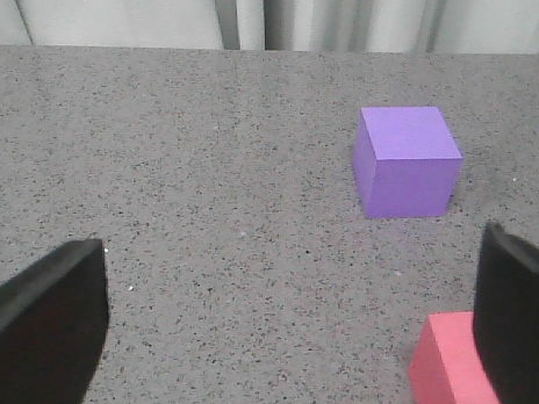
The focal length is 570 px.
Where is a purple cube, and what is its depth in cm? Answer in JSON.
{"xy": [408, 160], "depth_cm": 39.3}
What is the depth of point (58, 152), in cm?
47.0
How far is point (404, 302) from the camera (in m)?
0.37
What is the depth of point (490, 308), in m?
0.10
